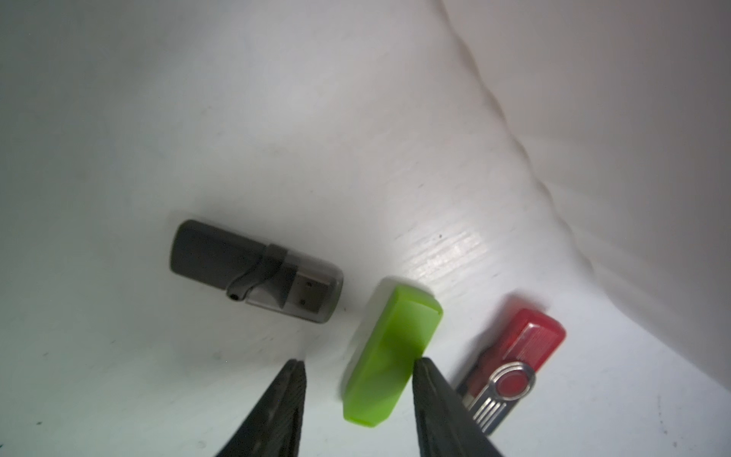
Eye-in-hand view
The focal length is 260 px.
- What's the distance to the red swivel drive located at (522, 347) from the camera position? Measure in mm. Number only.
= 96
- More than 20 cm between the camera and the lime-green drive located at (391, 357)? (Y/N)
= N
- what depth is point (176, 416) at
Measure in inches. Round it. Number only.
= 4
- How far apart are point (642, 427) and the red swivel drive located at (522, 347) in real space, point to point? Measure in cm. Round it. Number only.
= 9
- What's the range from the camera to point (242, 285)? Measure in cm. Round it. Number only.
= 8
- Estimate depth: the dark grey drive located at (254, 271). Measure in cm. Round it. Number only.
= 8
